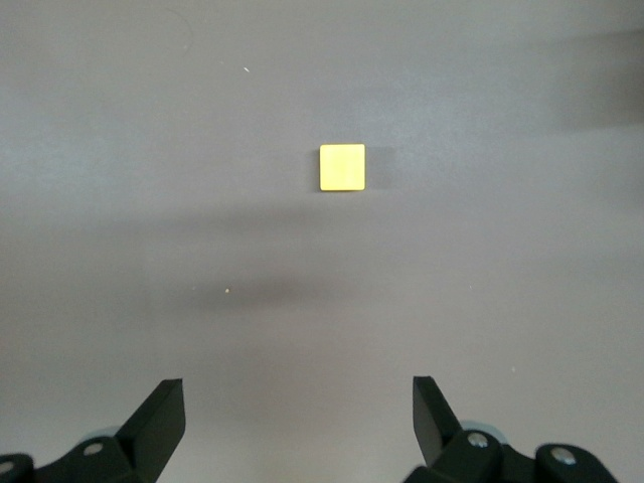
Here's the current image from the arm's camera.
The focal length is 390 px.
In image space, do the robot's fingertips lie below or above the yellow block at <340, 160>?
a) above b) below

b)

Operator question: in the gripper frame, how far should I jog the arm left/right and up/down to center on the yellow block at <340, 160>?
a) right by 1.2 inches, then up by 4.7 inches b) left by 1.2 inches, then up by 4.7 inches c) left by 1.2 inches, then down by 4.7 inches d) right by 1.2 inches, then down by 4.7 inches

a)

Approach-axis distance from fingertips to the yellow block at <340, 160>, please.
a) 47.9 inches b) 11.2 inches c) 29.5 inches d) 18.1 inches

b)

